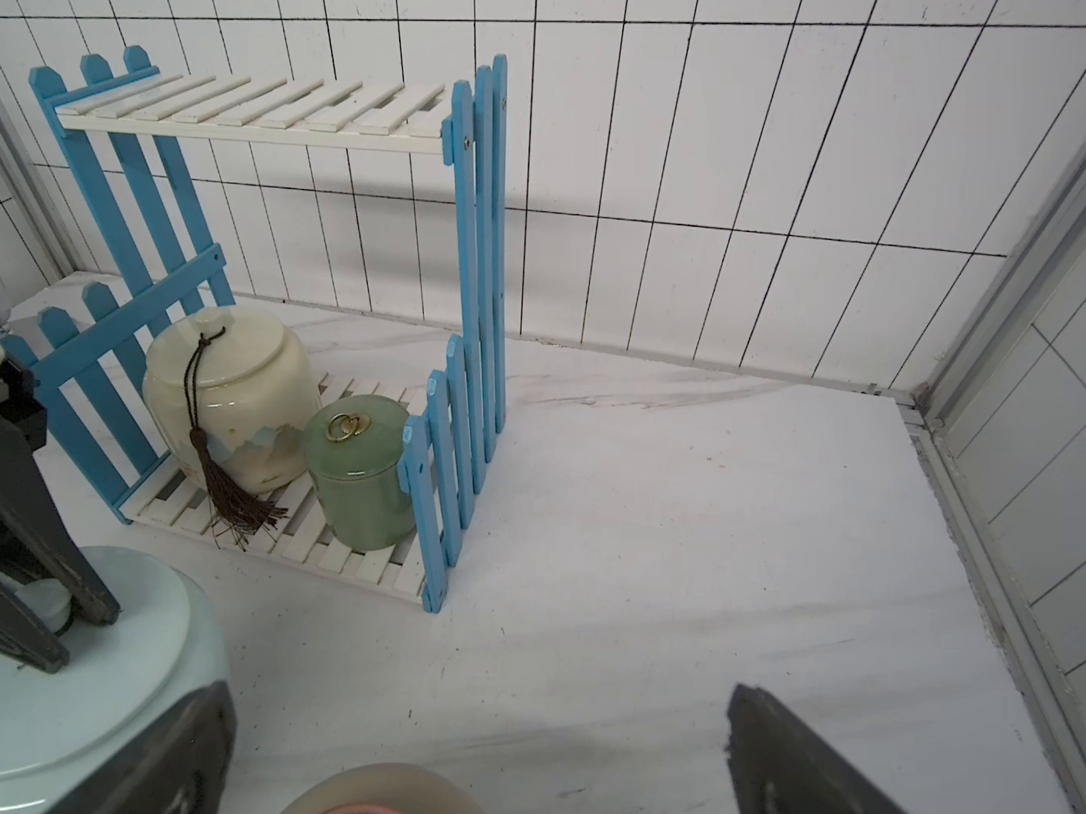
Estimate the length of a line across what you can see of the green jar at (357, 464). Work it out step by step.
Actual size ~ 11.2 cm
Endpoints: (352, 396), (364, 551)
Size in the image = sqrt((364 - 352)**2 + (551 - 396)**2) = 155 px
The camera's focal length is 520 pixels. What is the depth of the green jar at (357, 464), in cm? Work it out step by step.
Depth = focal length * actual size / size in the image = 520 * 11.2 / 155 = 37.6 cm
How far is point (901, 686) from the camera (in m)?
0.340
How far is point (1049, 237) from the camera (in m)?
0.426
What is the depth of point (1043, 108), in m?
0.387
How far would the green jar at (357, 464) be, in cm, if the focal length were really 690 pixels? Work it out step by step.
Depth = focal length * actual size / size in the image = 690 * 11.2 / 155 = 49.9 cm
